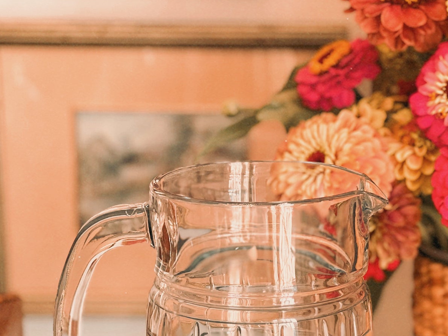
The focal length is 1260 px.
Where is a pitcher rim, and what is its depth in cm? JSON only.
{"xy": [263, 203], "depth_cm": 60.6}
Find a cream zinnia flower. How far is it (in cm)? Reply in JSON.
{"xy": [331, 150], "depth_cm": 72.7}
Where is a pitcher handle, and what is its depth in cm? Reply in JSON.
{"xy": [80, 277], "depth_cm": 64.4}
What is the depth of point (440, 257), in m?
0.778
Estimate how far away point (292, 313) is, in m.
0.630
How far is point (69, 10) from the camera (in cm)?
93.8
